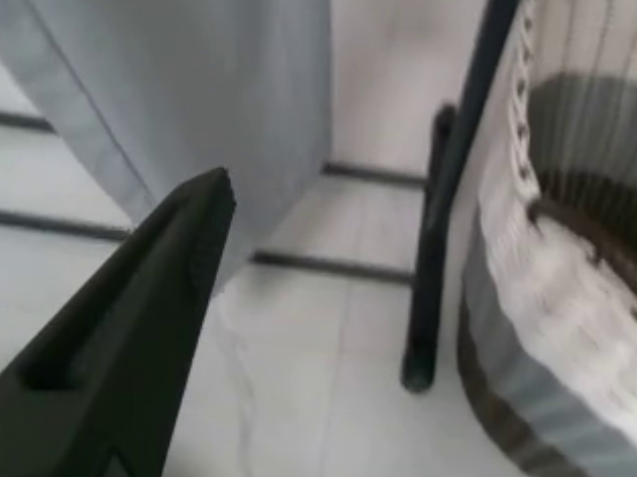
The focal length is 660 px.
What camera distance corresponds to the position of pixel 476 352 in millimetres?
696

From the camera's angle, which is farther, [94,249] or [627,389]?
[94,249]

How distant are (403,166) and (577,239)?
54.2cm

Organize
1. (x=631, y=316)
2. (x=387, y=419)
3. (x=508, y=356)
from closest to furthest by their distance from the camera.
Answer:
(x=631, y=316) < (x=508, y=356) < (x=387, y=419)

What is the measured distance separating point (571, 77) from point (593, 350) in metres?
0.33

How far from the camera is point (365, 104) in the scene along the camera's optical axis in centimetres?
95.0

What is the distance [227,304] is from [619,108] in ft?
1.68

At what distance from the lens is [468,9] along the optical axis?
3.349ft

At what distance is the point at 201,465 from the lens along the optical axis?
0.76 m

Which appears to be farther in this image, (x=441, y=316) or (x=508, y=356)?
(x=441, y=316)

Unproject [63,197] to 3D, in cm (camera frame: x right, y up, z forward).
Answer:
(-32.3, 5.6, 91.0)

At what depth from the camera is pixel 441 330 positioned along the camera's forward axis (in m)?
0.81

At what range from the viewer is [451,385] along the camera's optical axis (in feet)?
2.55

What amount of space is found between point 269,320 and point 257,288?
0.147 ft

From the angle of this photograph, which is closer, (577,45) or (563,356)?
(563,356)

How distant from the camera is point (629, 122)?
646 mm

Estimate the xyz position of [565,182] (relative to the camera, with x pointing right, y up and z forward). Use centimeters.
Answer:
(28.9, 6.5, 73.5)

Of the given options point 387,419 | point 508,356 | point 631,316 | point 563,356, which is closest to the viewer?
point 631,316

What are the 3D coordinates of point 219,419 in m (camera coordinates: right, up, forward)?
(-0.108, -0.203, 0.779)

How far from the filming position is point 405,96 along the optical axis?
95.3cm

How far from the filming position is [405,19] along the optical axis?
101.5 centimetres

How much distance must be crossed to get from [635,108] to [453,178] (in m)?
0.21

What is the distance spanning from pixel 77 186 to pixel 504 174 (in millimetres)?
647
